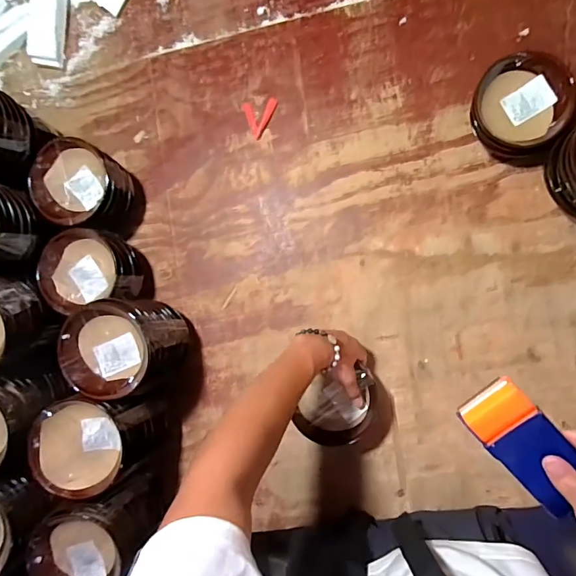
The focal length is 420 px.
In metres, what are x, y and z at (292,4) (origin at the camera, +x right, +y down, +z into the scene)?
(0.009, -0.522, 0.787)

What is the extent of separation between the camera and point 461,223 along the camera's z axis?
2.388ft

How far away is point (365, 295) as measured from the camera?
74.4 cm

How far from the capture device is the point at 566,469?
1.215 ft

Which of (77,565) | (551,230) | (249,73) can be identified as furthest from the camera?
(249,73)

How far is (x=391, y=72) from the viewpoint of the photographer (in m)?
0.757

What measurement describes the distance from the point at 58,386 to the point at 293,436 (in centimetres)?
42.1

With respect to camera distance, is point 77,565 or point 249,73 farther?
point 249,73

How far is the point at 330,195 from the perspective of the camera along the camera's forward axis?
763 millimetres

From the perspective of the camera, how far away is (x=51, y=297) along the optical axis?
703 millimetres

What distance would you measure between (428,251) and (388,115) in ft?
0.823

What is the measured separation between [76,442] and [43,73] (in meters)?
0.717

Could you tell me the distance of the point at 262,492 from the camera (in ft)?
2.530

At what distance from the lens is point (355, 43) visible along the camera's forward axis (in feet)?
2.493

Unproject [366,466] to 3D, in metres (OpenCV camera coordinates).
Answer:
(0.139, 0.314, 0.743)

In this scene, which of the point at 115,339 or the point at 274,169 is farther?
the point at 274,169

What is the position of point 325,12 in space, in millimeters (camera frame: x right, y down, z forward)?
(68, -495, 769)

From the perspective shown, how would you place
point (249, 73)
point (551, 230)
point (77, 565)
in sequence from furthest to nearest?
point (249, 73), point (551, 230), point (77, 565)

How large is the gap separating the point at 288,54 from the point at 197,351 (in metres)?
0.570

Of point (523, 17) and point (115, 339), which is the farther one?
point (523, 17)

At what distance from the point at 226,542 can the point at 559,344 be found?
0.637 metres

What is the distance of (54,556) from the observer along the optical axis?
62.2 cm

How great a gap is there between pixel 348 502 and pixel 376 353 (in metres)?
0.269
